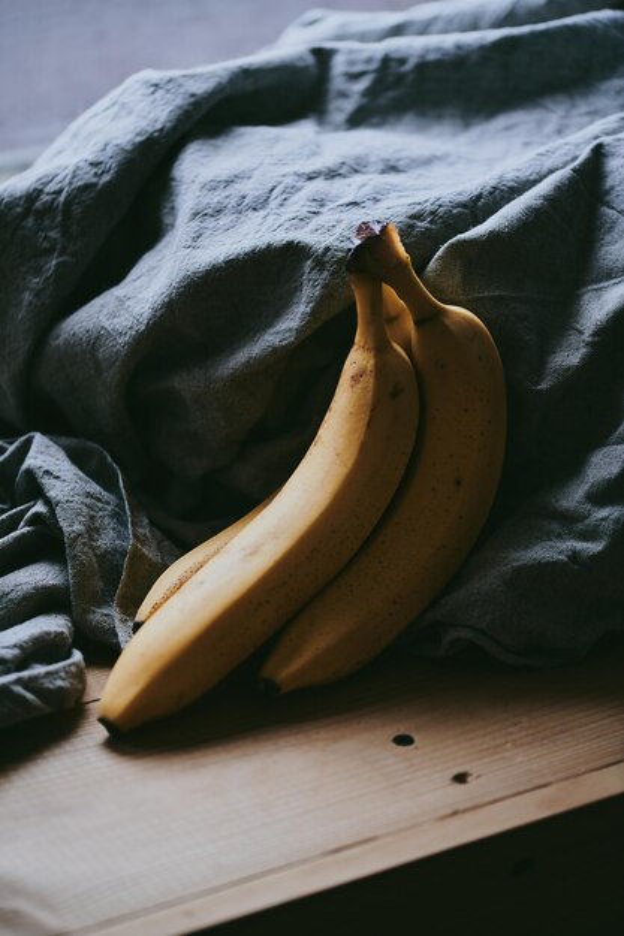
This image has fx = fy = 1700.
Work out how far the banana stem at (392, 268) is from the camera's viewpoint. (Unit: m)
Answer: 0.599
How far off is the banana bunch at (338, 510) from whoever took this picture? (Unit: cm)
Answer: 61.2
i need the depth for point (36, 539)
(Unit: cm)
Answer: 66.7
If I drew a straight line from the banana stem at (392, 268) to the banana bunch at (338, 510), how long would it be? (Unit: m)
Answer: 0.089
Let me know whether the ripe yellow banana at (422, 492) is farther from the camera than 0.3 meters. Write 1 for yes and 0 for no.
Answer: 1
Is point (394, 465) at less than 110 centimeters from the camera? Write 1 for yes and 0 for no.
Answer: 1
